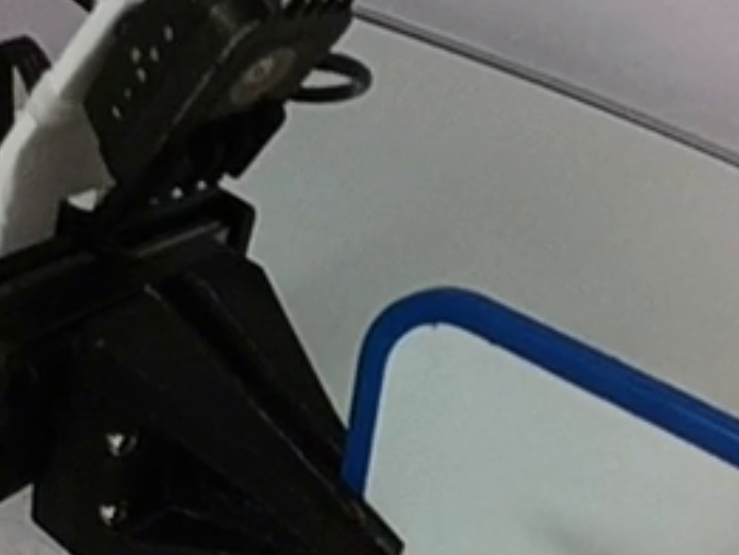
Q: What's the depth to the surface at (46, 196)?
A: 20.4cm.
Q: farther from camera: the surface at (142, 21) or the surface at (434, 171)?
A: The surface at (434, 171).
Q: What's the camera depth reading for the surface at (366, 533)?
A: 19.1cm.
